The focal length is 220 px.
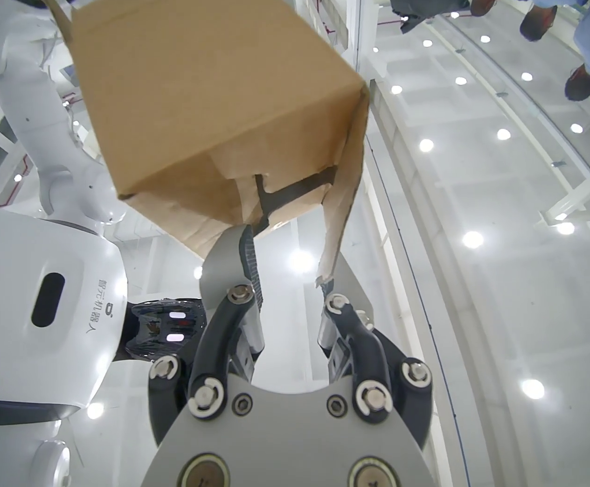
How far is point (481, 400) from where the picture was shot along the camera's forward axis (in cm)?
318.4

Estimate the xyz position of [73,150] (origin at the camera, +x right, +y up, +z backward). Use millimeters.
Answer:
(-401, 169, -370)

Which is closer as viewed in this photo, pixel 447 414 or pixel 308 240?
pixel 447 414

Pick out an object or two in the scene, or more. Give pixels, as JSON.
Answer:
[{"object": "carton", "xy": [207, 91]}]

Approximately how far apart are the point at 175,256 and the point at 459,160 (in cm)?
668.9

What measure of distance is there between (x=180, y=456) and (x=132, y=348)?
544 millimetres

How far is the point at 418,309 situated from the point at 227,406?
4503 mm

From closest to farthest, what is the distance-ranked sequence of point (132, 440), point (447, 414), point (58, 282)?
1. point (58, 282)
2. point (447, 414)
3. point (132, 440)

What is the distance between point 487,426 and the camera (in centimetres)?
302.0

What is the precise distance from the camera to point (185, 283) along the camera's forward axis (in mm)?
5338

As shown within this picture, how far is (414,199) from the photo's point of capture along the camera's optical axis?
455.8 centimetres

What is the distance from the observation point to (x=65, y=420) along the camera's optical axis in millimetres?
306

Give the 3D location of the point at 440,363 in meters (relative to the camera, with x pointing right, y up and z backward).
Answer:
(2.324, -1.918, -3.468)

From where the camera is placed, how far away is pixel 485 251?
3748 millimetres

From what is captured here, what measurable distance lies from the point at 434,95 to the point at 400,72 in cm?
113.8

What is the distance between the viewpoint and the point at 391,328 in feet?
13.981

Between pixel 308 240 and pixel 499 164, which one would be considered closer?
pixel 499 164

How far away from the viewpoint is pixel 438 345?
11.883 ft
